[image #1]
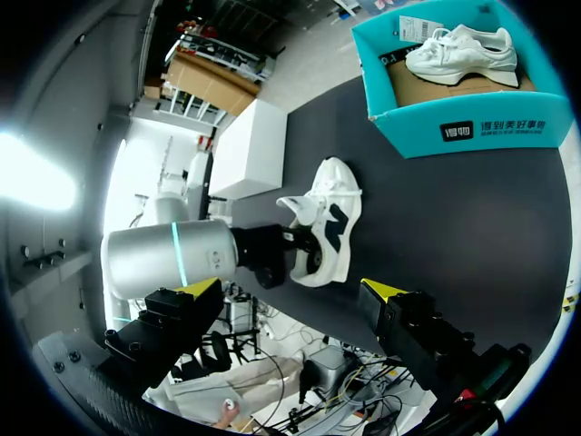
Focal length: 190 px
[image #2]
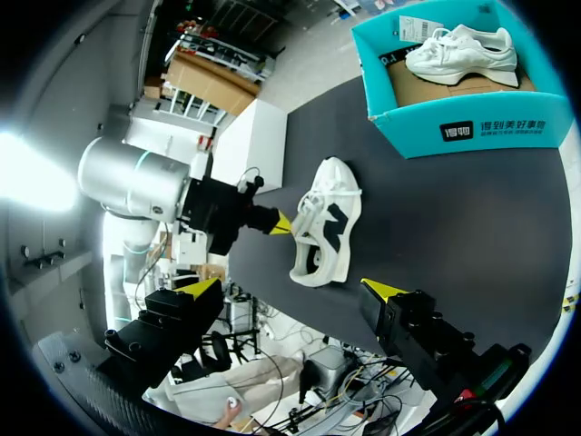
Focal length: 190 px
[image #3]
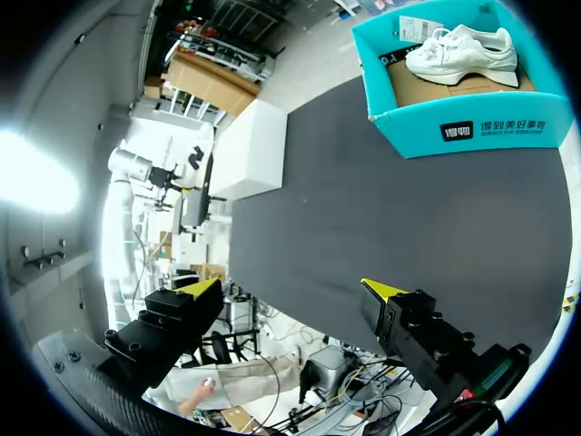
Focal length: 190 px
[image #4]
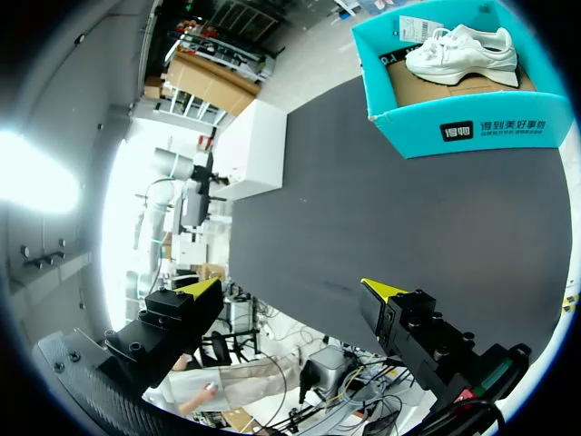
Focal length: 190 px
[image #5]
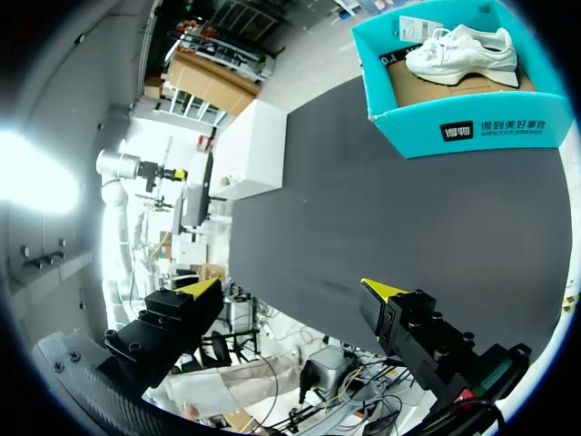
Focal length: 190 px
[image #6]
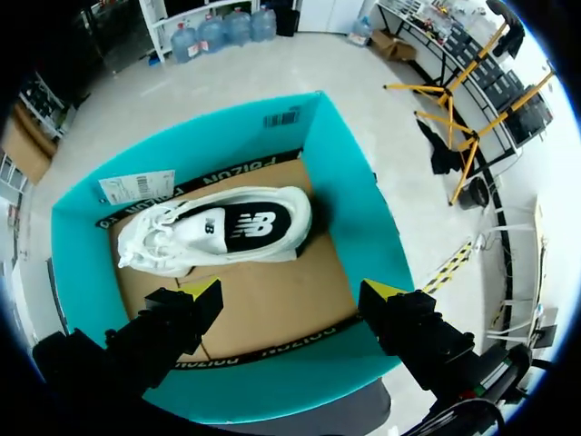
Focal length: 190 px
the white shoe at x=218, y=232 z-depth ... 186 mm
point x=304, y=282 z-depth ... 267 mm
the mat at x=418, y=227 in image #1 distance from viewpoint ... 296 mm
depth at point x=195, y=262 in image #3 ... 3529 mm
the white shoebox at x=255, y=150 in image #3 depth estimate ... 568 mm
